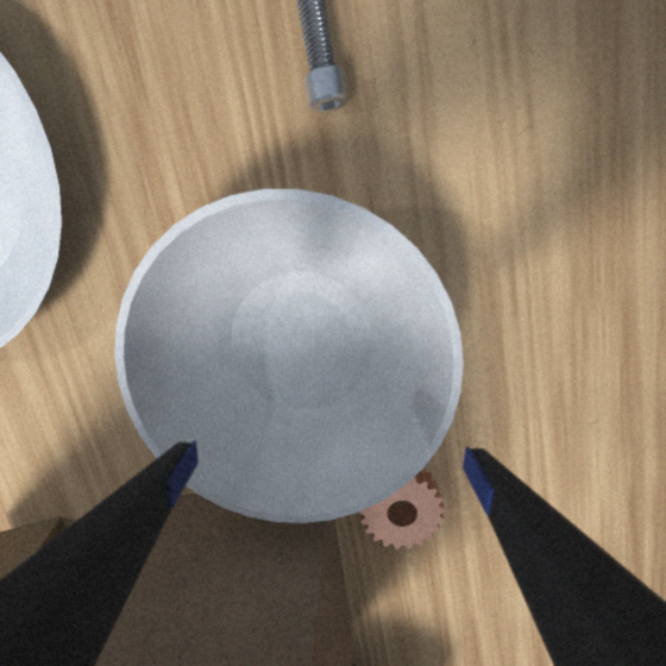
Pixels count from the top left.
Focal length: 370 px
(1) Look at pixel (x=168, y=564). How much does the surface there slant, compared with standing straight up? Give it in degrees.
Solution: 0°.
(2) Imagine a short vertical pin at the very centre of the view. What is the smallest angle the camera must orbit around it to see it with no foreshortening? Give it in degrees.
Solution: 76°.
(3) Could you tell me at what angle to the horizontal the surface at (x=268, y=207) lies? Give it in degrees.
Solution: 77°.
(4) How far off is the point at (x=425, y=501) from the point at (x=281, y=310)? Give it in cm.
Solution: 10.8 cm.
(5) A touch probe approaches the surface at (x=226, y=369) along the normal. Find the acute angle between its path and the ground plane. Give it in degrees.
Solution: 51°.
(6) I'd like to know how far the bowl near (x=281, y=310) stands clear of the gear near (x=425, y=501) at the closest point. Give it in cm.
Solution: 2.3 cm.
